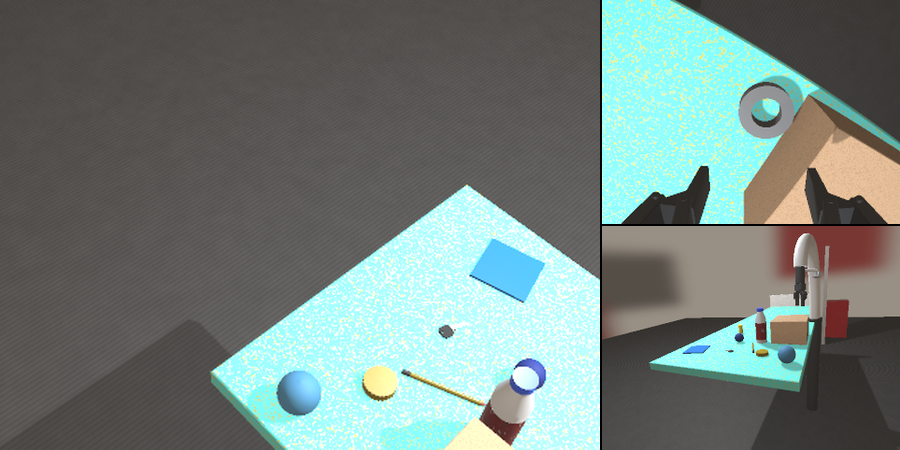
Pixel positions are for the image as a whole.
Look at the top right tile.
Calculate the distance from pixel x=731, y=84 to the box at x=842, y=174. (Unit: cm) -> About 14.7 cm apart.
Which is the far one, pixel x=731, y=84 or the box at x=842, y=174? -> Pixel x=731, y=84 is further.
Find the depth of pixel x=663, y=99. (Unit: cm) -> Close to 27.2 cm.
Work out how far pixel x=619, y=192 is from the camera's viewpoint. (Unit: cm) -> About 31.6 cm from the camera.
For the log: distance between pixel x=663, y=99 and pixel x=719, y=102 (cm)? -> Around 6.4 cm, point to point.
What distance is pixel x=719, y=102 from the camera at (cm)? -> That's 27.5 cm.
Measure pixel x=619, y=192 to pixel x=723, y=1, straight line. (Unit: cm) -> Roughly 75.1 cm in a straight line.
